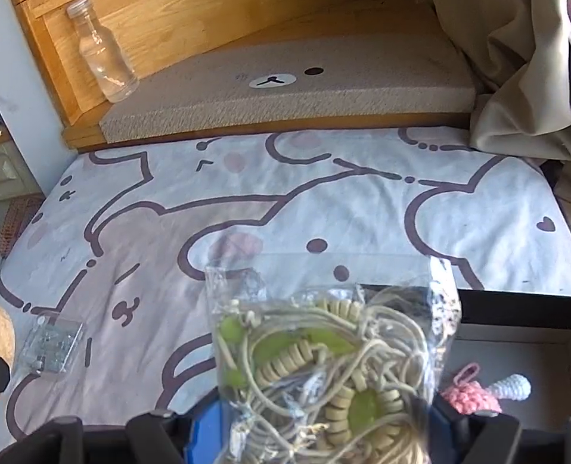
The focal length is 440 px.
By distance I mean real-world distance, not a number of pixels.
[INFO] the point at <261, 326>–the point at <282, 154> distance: 476 mm.
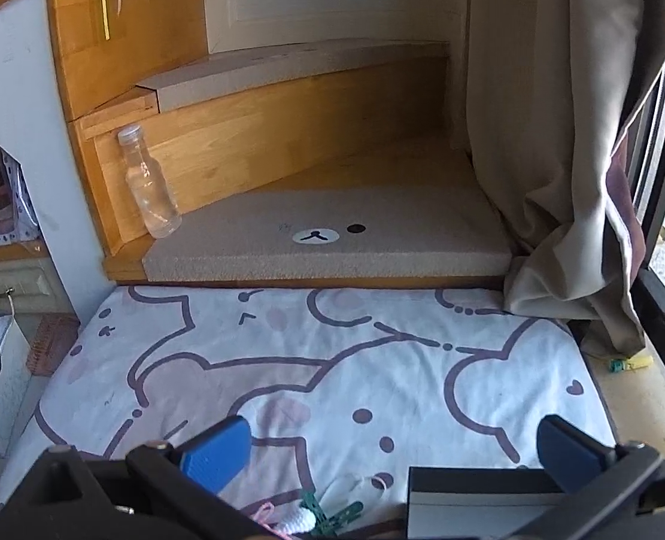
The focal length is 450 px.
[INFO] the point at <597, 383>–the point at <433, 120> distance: 748 mm.
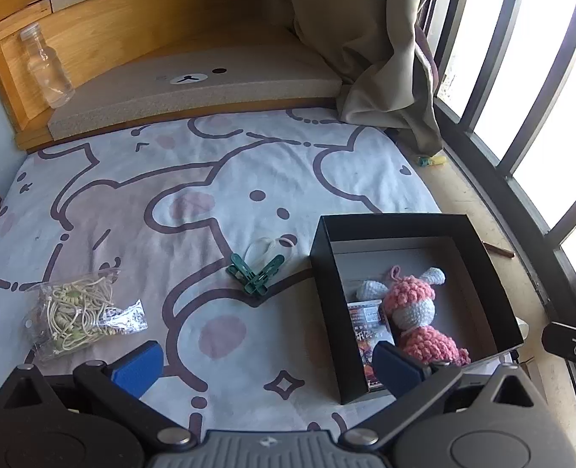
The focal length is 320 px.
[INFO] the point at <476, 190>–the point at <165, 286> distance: 610 mm.
